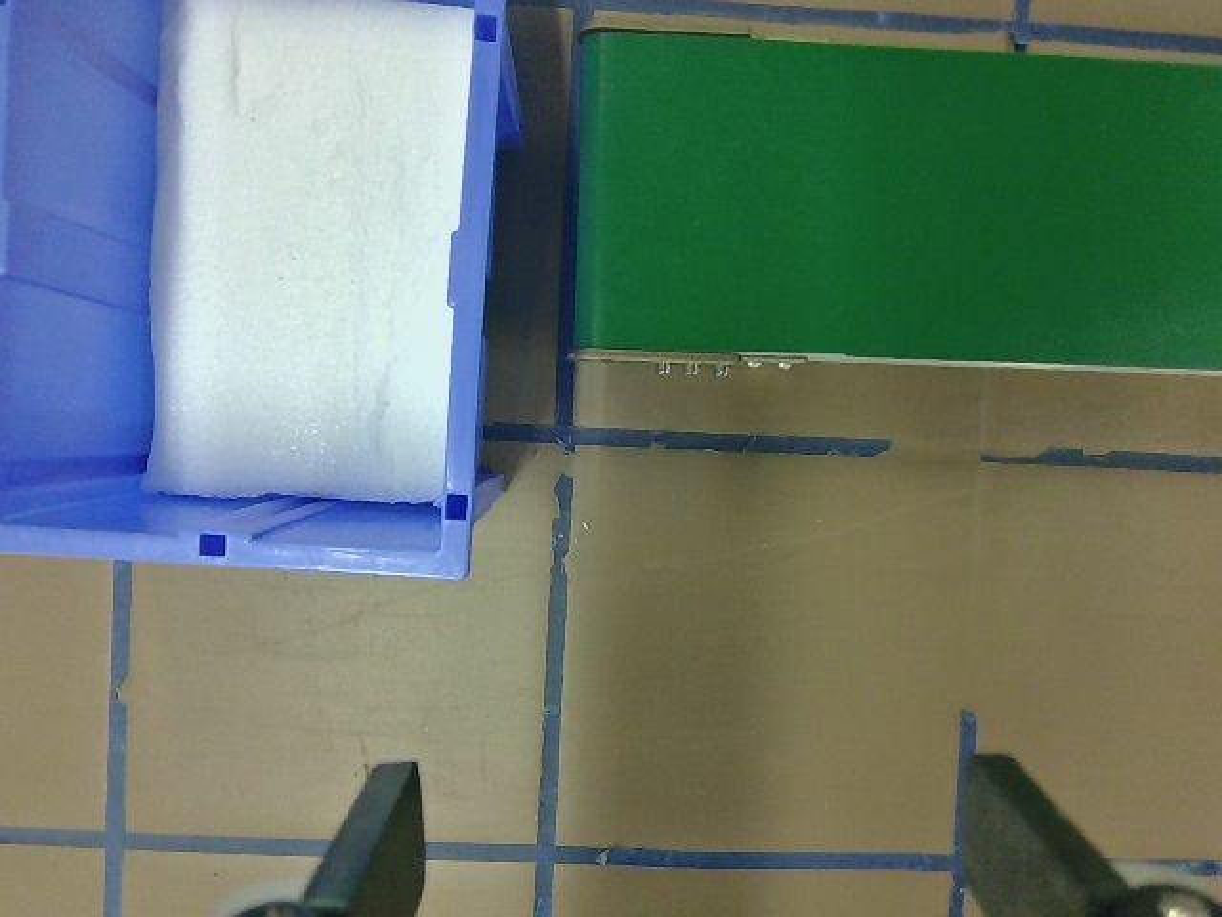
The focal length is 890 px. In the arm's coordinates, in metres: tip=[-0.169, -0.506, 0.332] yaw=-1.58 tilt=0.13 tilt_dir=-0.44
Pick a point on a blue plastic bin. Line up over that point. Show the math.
Blue plastic bin: pixel (79, 67)
Spot straight below the gripper: (612, 567)
Error right in the image ~ -0.233 m
Error up in the image ~ 0.236 m
Image right, in the arm's axes = (cos(yaw), sin(yaw)) = (cos(-1.58), sin(-1.58)) = (-0.009, -1.000)
Image up, in the arm's axes = (-sin(yaw), cos(yaw)) = (1.000, -0.009)
Move = error right * image right + error up * image up = -0.233 * (-0.009, -1.000) + 0.236 * (1.000, -0.009) = (0.238, 0.231) m
Goal = tip + move = (-0.169, -0.506) + (0.238, 0.231) = (0.069, -0.275) m
Length of the move = sqrt(0.238**2 + 0.231**2) = 0.332 m
Already lined up (within 0.02 m)? 0.332 >= 0.02, so no
